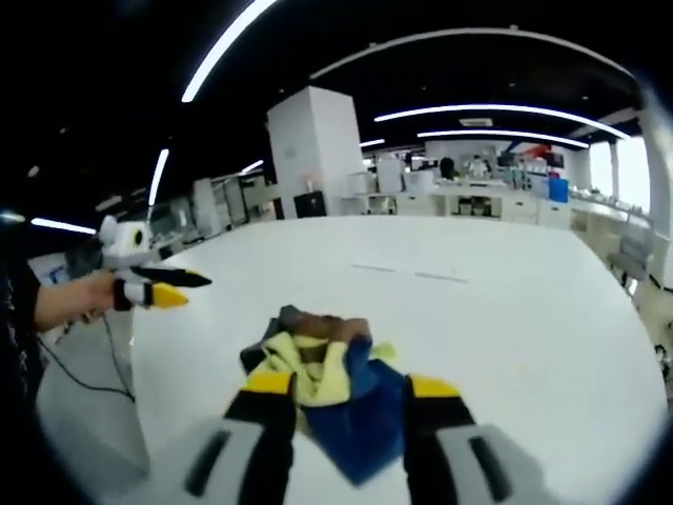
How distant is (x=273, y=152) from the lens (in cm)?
315.1

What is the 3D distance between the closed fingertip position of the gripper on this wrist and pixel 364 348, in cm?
9.3

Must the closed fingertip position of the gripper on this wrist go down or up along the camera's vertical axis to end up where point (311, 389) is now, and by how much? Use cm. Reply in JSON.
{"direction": "down", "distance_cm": 5.6}

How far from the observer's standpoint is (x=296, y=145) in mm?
2850

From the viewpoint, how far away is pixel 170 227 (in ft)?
13.434

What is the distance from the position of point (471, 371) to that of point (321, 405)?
6.85 inches

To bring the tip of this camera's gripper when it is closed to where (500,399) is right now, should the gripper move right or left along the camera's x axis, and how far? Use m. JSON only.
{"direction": "right", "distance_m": 0.152}

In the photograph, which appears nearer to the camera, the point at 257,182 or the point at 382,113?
the point at 382,113

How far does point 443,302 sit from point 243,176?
6.175 m

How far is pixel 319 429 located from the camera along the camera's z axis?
166mm

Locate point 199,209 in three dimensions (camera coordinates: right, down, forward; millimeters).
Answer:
(-3703, -1557, 4572)

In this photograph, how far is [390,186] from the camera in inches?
94.18

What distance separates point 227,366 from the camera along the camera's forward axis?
27.8 cm

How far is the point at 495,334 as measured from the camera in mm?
252

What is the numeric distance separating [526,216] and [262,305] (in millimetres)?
2324

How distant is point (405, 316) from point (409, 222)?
0.645 m

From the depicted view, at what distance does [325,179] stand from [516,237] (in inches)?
104.40

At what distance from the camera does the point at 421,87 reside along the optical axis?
113.28 inches

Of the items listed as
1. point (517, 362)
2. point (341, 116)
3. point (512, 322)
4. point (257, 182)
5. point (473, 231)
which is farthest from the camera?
point (257, 182)

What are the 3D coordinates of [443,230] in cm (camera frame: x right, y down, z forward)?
(34.5, -14.1, 71.6)

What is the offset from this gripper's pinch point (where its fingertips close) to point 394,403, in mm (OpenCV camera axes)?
(35, 68, 48)

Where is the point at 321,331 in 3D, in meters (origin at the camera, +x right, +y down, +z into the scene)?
(-0.025, 0.065, 0.228)

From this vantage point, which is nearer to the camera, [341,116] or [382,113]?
[341,116]

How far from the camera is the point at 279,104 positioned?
2696mm

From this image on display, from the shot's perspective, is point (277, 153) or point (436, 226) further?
point (277, 153)

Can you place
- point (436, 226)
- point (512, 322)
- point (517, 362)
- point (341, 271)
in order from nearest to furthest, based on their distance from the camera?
point (517, 362) → point (512, 322) → point (341, 271) → point (436, 226)

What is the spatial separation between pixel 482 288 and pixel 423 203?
6.996 feet
